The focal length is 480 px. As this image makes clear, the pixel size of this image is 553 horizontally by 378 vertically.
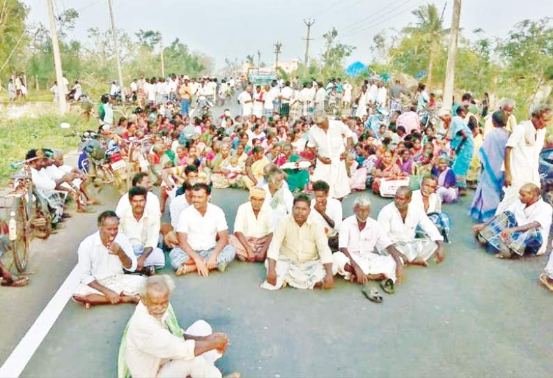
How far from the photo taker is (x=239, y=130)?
10.9 m

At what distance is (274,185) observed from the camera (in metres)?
6.30

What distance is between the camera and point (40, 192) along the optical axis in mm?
6504

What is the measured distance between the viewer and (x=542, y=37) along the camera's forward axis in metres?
21.5

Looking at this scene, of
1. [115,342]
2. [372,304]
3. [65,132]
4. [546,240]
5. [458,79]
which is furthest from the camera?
[458,79]

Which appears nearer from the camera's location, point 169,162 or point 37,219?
point 37,219

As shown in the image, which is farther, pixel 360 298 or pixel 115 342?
pixel 360 298

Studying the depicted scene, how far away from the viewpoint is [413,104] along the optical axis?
50.6 feet

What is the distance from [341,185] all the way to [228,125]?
738 cm

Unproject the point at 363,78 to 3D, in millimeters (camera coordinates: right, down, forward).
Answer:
(4836, -6157, 26766)

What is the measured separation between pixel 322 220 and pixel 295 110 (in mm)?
15449

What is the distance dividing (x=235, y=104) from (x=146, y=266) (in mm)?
22906

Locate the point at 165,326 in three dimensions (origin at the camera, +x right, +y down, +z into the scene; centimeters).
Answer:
(-73, 90, 317)

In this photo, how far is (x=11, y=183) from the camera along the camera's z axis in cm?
600

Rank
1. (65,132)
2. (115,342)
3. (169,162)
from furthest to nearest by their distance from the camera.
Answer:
1. (65,132)
2. (169,162)
3. (115,342)

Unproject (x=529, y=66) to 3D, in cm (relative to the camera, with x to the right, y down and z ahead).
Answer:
(1161, -561, 2202)

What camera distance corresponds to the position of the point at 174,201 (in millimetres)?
6445

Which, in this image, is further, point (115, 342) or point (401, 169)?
point (401, 169)

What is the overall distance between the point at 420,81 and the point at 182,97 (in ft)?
53.7

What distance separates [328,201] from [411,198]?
1.01 metres

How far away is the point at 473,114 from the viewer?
34.6 feet

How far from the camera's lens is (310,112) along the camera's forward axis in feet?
67.2

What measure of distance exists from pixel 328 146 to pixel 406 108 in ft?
34.7
